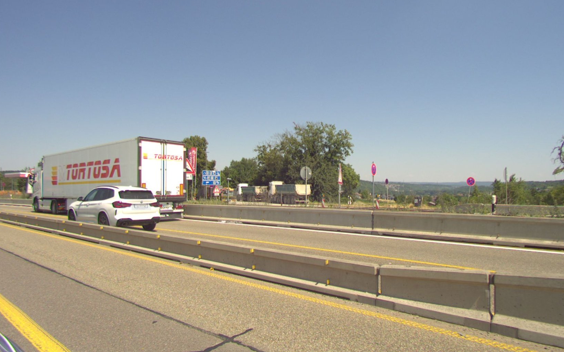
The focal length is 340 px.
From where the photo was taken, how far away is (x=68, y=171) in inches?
856

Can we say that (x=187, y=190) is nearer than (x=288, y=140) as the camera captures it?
Yes

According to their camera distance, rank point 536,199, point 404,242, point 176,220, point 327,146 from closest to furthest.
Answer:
1. point 404,242
2. point 176,220
3. point 536,199
4. point 327,146

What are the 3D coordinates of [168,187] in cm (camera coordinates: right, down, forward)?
(-544, 52, 1649)

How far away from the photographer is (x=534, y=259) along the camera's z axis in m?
7.77

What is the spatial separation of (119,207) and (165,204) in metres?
1.42

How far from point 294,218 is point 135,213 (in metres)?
6.07

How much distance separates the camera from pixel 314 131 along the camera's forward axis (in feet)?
207

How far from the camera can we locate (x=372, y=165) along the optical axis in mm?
16702

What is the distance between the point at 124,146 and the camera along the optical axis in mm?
17181

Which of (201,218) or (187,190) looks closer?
(187,190)

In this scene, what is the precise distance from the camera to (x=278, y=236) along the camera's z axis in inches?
480

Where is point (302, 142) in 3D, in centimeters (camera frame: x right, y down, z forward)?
(355, -562, 5844)

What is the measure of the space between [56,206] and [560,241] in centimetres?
2648

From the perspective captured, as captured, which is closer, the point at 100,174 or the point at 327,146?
the point at 100,174

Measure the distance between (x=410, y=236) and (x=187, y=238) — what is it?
7.37 meters

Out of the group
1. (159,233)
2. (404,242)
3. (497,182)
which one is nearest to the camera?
(404,242)

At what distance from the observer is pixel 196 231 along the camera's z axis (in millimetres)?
14039

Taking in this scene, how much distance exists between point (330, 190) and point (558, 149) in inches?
1304

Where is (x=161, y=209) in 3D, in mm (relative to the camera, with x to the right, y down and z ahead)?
(-4077, 1115, 11611)

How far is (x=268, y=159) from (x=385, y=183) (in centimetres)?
3065

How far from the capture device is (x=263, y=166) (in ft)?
249

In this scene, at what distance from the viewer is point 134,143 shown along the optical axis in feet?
53.9
